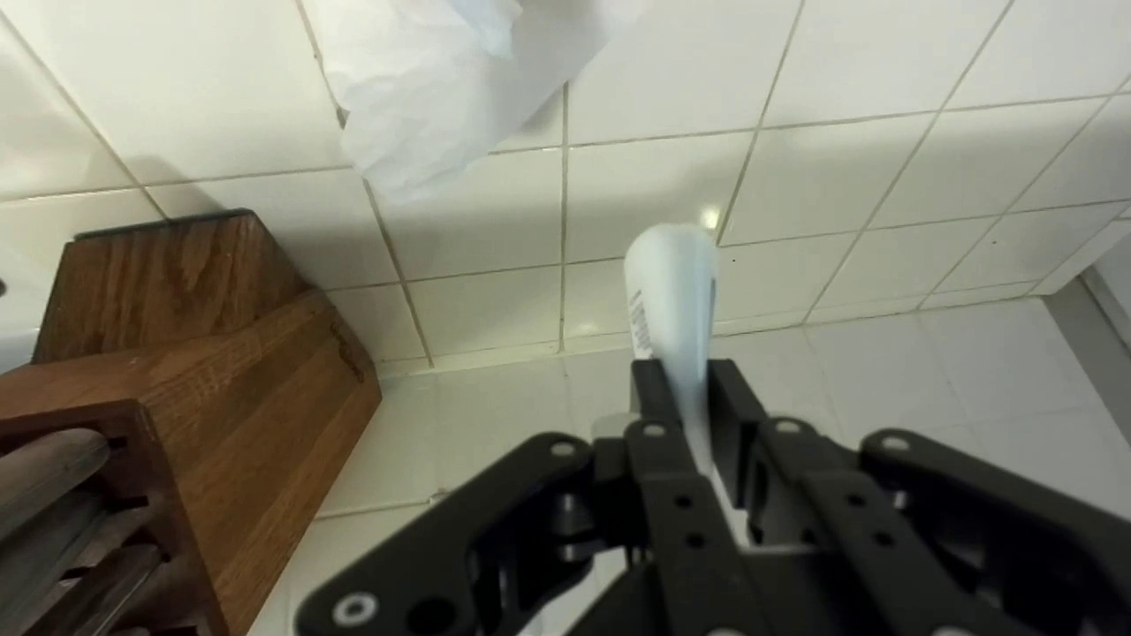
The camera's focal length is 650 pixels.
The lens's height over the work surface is 10.3 inches.
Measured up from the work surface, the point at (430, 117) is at 0.7 inches.
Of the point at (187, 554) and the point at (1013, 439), the point at (187, 554) is higher.
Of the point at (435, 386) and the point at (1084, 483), the point at (435, 386) is lower.
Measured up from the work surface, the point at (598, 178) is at 0.0 inches.
